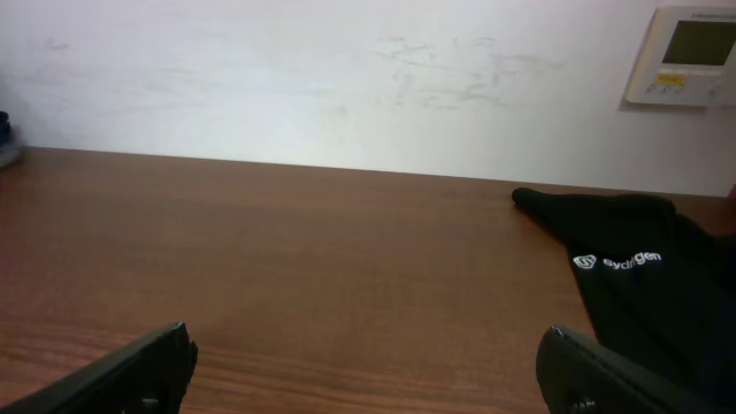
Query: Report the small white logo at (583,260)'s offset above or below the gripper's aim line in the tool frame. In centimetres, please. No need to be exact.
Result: Down by 15 cm
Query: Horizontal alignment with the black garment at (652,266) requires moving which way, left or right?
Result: Right
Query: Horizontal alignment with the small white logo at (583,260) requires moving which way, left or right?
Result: Right
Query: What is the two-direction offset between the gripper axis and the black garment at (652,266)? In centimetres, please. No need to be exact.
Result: Right by 31 cm and down by 15 cm
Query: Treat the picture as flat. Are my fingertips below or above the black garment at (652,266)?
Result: Below
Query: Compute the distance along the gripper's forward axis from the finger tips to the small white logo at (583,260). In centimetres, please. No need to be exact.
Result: About 28 cm
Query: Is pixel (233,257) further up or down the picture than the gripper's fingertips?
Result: Up
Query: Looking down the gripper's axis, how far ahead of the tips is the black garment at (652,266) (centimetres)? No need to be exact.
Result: About 27 cm
